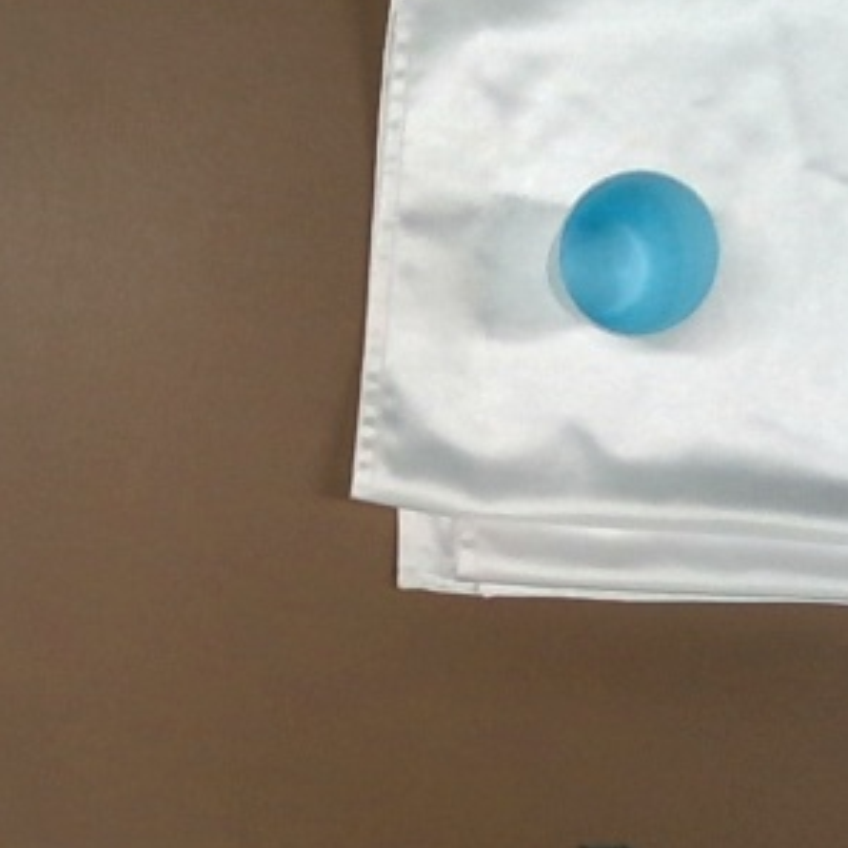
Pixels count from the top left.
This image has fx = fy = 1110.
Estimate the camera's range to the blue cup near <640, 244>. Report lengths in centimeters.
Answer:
54 cm.
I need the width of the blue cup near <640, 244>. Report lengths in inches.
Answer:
Just about 3 in.
